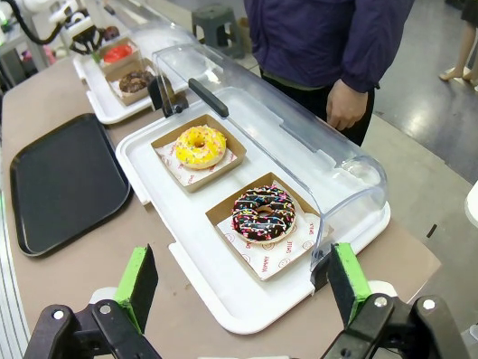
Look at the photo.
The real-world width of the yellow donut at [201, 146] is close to 9.2 cm.
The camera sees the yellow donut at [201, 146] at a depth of 60.3 cm.
